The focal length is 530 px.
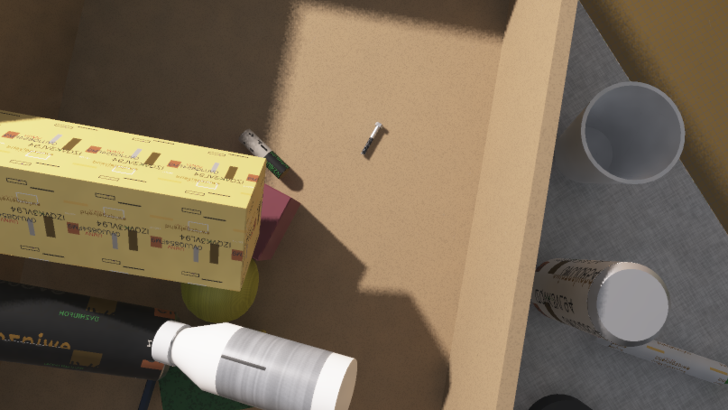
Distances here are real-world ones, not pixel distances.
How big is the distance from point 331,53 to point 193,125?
0.140m

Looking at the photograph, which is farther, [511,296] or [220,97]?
[220,97]

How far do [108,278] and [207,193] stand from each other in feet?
0.665

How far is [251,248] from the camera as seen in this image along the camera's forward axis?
37.7 centimetres

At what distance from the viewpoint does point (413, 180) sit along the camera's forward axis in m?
0.470

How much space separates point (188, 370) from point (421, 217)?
0.226 m

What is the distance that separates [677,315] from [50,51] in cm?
58.7

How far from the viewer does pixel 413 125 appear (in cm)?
47.4

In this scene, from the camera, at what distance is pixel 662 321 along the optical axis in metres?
0.329

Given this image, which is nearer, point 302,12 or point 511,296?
point 511,296

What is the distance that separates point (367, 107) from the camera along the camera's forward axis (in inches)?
18.74

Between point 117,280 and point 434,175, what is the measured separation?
293 millimetres

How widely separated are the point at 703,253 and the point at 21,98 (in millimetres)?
590

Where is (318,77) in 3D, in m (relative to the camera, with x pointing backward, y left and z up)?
(-0.479, 0.041, 0.115)

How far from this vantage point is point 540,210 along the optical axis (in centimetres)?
30.0

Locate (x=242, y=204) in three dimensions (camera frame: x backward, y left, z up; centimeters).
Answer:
(-32.4, 7.4, 0.0)

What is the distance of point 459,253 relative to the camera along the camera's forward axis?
0.465 m

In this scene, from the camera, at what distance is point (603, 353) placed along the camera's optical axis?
1.506 ft

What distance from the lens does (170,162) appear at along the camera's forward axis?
1.143 ft

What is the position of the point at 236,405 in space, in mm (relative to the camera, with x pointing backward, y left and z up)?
(-433, 104, -164)
